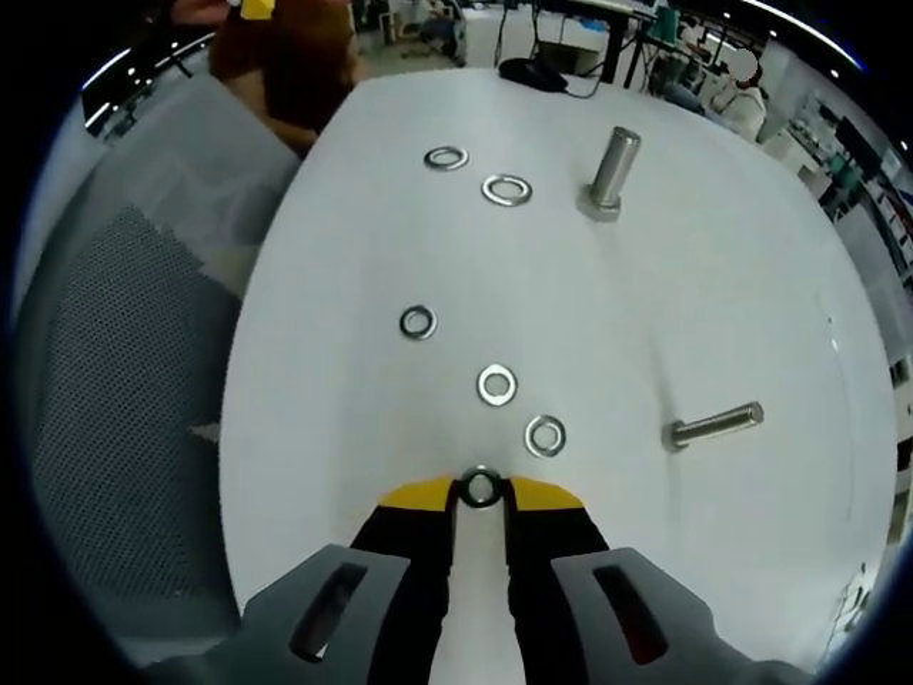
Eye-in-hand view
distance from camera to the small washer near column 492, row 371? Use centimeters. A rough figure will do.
14 cm
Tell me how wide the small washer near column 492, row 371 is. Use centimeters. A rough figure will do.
2 cm
